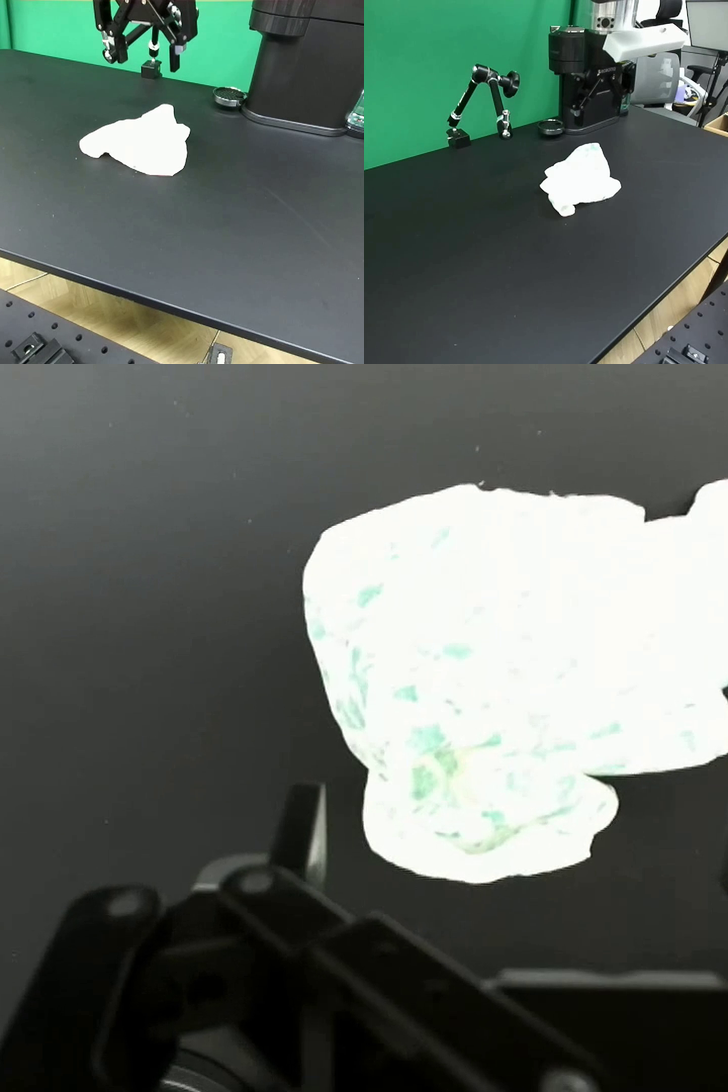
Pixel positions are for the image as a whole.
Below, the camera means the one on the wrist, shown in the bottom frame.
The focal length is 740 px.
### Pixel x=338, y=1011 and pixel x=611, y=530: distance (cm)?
24.6cm

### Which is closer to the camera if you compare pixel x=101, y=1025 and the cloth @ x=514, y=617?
pixel x=101, y=1025

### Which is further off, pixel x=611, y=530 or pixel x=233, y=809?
pixel x=233, y=809

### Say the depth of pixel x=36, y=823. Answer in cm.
38.0cm

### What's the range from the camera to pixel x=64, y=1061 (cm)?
8.0cm

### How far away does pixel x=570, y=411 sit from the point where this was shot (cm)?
28.3cm

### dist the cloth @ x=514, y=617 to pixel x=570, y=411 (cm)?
8.6cm

